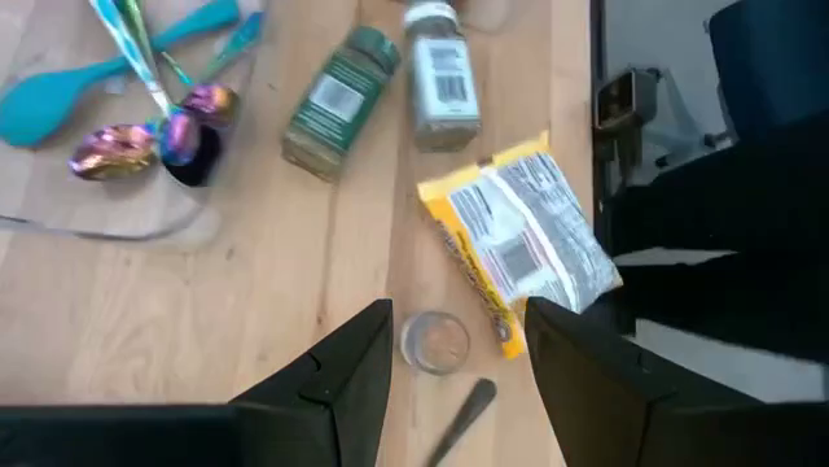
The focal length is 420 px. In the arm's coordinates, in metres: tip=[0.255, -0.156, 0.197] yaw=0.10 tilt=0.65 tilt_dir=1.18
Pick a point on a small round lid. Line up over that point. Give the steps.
Small round lid: at (434, 340)
Where the gripper would land: (337, 324)
Error right in the image ≈ 0.051 m
Error up in the image ≈ -0.011 m
Image right, in the arm's axes = (cos(yaw), sin(yaw)) = (cos(0.10), sin(0.10)) = (0.995, 0.100)
Image up, in the arm's axes = (-sin(yaw), cos(yaw)) = (-0.100, 0.995)
Move = error right · image right + error up · image up = 0.051 · (0.995, 0.100) + (-0.011) · (-0.100, 0.995) = (0.052, -0.006) m
Target = tip + move = (0.255, -0.156) + (0.052, -0.006) = (0.307, -0.162) m
Length of the move = √(0.052² + (-0.006)²) = 0.052 m
Lined up already (within 0.02 m)? 0.052 ≥ 0.02, so no
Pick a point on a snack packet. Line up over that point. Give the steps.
Snack packet: at (520, 253)
Where the gripper would land: (337, 324)
Error right in the image ≈ 0.123 m
Error up in the image ≈ 0.049 m
Image right, in the arm's axes = (cos(yaw), sin(yaw)) = (cos(0.10), sin(0.10)) = (0.995, 0.100)
Image up, in the arm's axes = (-sin(yaw), cos(yaw)) = (-0.100, 0.995)
Move = error right · image right + error up · image up = 0.123 · (0.995, 0.100) + 0.049 · (-0.100, 0.995) = (0.117, 0.061) m
Target = tip + move = (0.255, -0.156) + (0.117, 0.061) = (0.372, -0.095) m
Length of the move = √(0.117² + 0.061²) = 0.132 m
Lined up already (within 0.02 m)? 0.132 ≥ 0.02, so no
